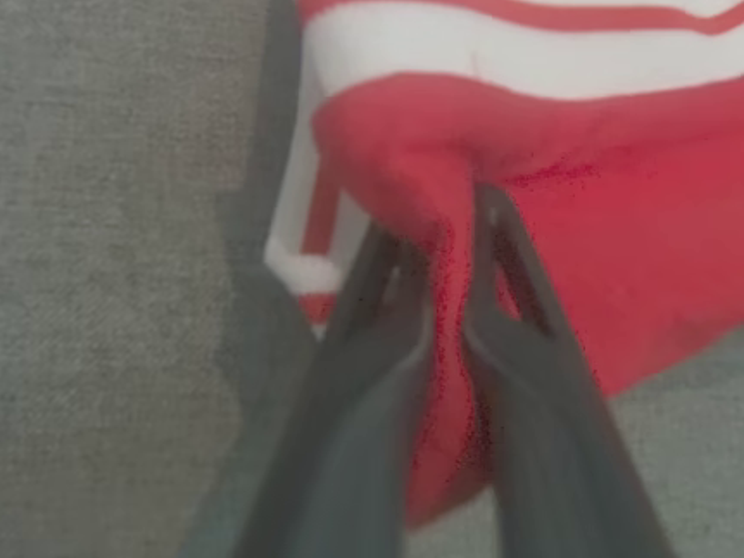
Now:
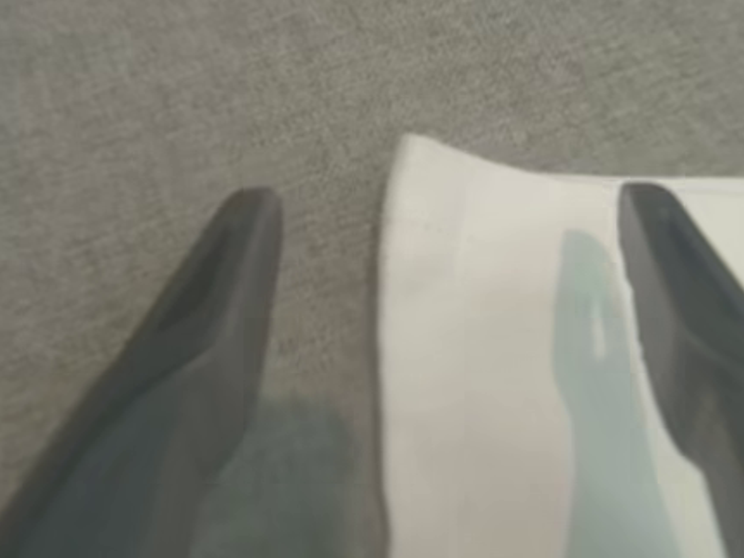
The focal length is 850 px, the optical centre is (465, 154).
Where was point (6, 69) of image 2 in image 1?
out of view
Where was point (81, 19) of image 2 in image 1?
out of view
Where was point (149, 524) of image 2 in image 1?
on the gripper
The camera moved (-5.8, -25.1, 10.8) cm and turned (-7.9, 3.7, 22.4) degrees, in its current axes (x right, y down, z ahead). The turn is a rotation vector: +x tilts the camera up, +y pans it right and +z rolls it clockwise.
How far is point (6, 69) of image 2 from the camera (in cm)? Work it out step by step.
In image 1: out of view, so can't triangulate
Estimated depth ~ 12.0 cm
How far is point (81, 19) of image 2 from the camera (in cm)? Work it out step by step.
In image 1: out of view, so can't triangulate
Estimated depth ~ 12.6 cm
